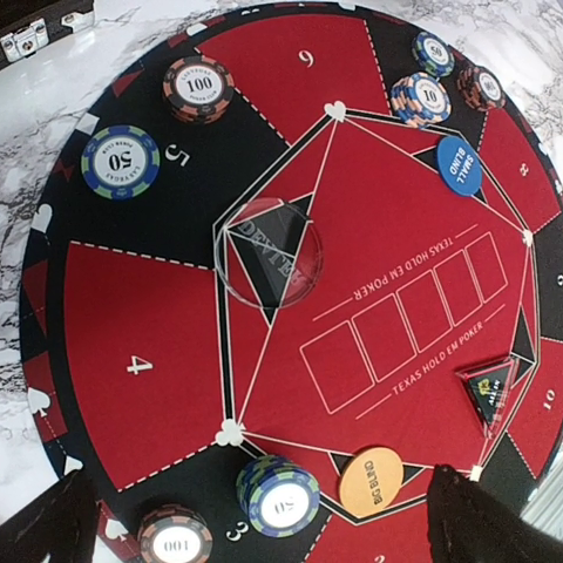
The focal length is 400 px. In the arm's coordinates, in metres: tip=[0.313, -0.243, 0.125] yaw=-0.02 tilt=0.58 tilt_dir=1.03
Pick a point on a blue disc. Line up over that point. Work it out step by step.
Blue disc: pixel (459, 167)
Where the gripper would land: (195, 403)
Offset right in the picture ≈ 0.195 m
Offset up in the picture ≈ 0.153 m
Picture right, in the arm's axes = (cos(yaw), sin(yaw)) = (cos(-0.02), sin(-0.02)) = (1.000, -0.020)
Picture up, in the arm's axes = (-sin(yaw), cos(yaw)) = (0.020, 1.000)
Move = offset right × picture right + offset up × picture up = 0.195 × (1.000, -0.020) + 0.153 × (0.020, 1.000) = (0.198, 0.149) m
Target = tip + move = (0.313, -0.243) + (0.198, 0.149) = (0.511, -0.094) m
Distance to move = √(0.198² + 0.149²) = 0.248 m
Already lined up (within 0.02 m)? 0.248 ≥ 0.02, so no
